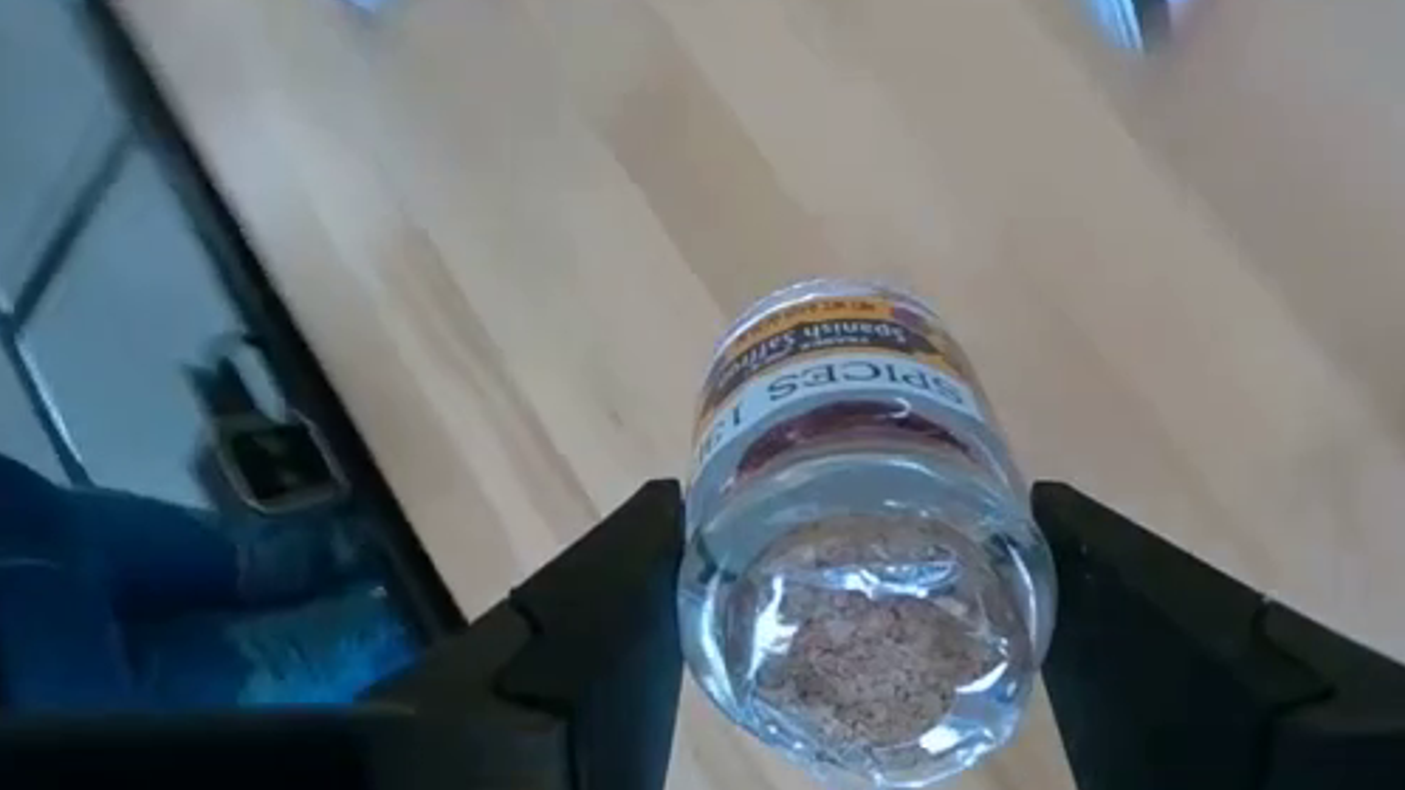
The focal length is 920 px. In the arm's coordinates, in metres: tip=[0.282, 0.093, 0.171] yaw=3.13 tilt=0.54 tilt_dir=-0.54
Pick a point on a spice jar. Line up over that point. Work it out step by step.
Spice jar: pixel (867, 596)
Going straight down, the gripper lands at: (867, 524)
Offset right in the image ≈ 0.009 m
Offset up in the image ≈ -0.001 m
Image right, in the arm's axes = (cos(yaw), sin(yaw)) = (cos(3.13), sin(3.13)) = (-1.000, 0.012)
Image up, in the arm's axes = (-sin(yaw), cos(yaw)) = (-0.012, -1.000)
Move = offset right · image right + offset up · image up = 0.009 · (-1.000, 0.012) + (-0.001) · (-0.012, -1.000) = (-0.009, 0.001) m
Target = tip + move = (0.282, 0.093) + (-0.009, 0.001) = (0.273, 0.094) m
Length of the move = √((-0.009)² + 0.001²) = 0.009 m
Lined up before the move (within 0.02 m)? 0.009 < 0.02, so yes
